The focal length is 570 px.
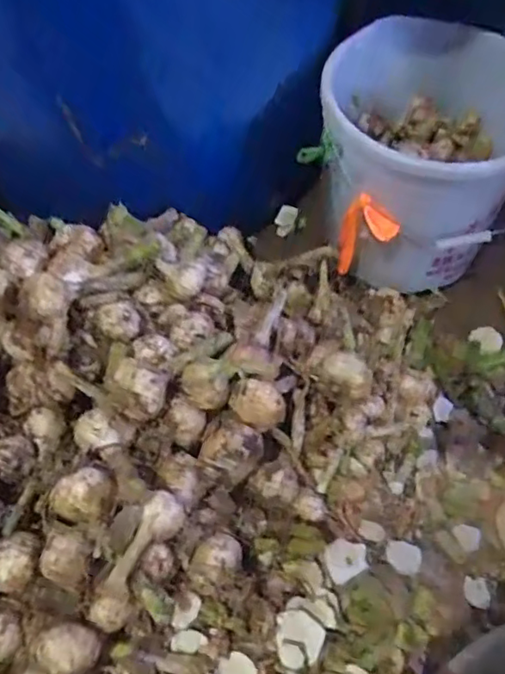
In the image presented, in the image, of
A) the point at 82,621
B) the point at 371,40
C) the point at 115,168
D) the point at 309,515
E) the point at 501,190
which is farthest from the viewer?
the point at 115,168

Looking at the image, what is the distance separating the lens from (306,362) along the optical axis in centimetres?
62.9

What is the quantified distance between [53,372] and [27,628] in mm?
229

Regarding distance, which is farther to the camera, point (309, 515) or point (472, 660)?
point (309, 515)

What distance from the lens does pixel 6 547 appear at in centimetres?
47.0

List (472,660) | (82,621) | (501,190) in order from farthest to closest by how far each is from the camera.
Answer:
(501,190), (82,621), (472,660)

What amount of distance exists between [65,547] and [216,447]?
0.489 ft

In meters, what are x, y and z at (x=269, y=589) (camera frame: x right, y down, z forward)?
(0.016, 0.238, 0.510)

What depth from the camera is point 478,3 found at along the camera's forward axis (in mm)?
683

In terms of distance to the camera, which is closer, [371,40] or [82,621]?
[82,621]

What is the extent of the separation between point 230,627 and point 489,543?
0.959 feet

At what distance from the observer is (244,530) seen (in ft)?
1.771

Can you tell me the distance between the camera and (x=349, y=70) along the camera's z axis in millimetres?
797

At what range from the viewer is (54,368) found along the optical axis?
1.830ft

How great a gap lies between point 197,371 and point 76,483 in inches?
5.46

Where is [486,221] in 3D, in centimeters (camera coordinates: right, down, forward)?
(28.0, -13.5, 68.0)

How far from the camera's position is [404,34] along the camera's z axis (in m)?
0.753

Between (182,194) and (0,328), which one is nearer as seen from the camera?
(0,328)

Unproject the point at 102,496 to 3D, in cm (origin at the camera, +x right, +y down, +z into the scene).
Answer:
(-12.6, 13.5, 47.6)

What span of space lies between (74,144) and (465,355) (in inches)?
25.90

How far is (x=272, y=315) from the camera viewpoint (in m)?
0.572

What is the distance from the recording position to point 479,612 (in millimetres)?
501

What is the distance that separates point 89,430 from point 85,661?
0.633 feet
